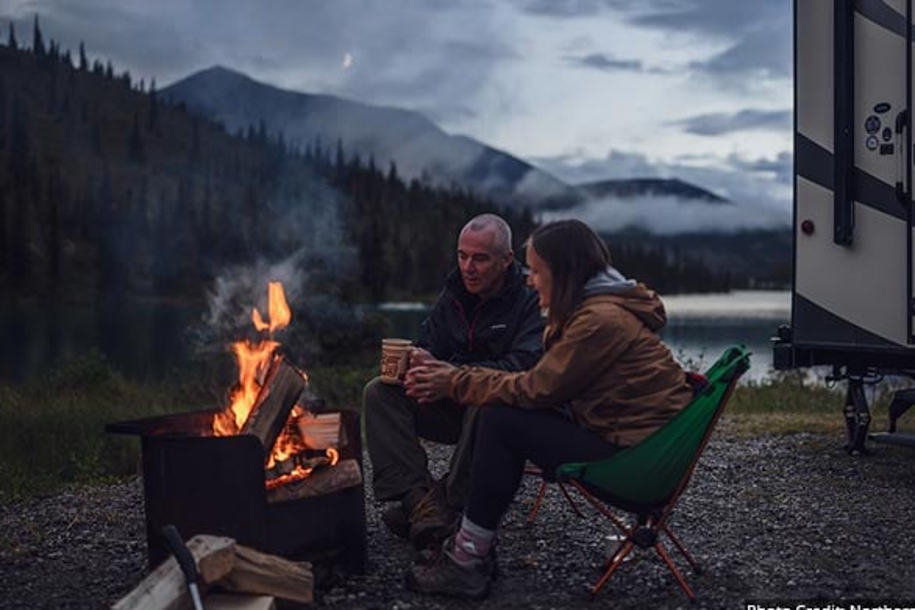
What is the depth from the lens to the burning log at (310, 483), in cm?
419.1
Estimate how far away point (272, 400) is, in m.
4.004
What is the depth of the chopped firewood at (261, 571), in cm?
375.4
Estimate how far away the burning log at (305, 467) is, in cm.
426.6
